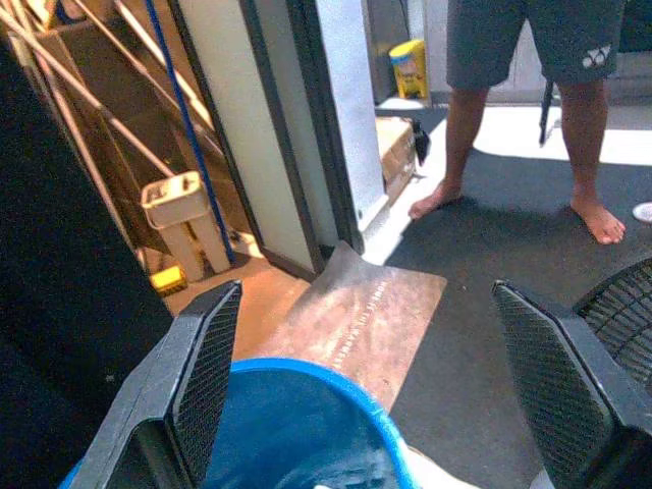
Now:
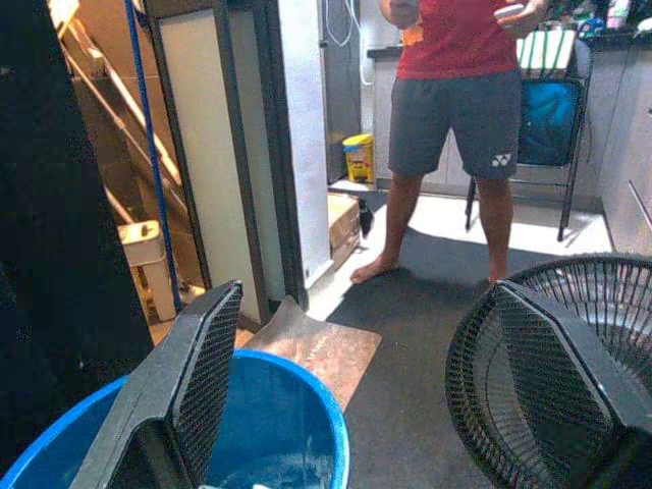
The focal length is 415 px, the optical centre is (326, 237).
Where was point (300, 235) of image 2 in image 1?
[348, 175]
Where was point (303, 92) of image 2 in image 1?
[336, 1]
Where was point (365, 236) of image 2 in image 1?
[421, 163]
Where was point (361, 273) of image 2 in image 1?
[419, 207]
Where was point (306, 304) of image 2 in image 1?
[361, 247]
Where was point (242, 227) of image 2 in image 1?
[283, 174]
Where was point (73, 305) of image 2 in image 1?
[82, 319]
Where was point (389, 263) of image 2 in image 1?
[451, 193]
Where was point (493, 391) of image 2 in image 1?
hidden
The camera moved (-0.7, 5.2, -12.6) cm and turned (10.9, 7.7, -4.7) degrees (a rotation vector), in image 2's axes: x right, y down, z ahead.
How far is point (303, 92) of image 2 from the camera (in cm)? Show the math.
In image 1: (336, 1)
Lens distortion: small
With the camera's turn undone = (336, 1) rotated by (-10.9, -7.7, 4.7) degrees = (296, 95)
Shift in x = 296 - 303 = -7 px, too small to triangulate
Estimated depth ~ 117.1 cm
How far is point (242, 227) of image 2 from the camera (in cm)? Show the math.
In image 1: (283, 174)
Lens distortion: small
With the camera's turn undone = (283, 174) rotated by (-10.9, -7.7, 4.7) degrees = (228, 247)
Shift in y = 247 - 227 = 20 px
Pixels from centre = 247 - 237 = 10 px
Depth = (focal length * move down - pixels from centre * move ahead) / shift = (415 * 5.2 - 10 * (-12.6)) / 20 = (2158 - (-126)) / 20 = 2284 / 20 = 114.2 cm
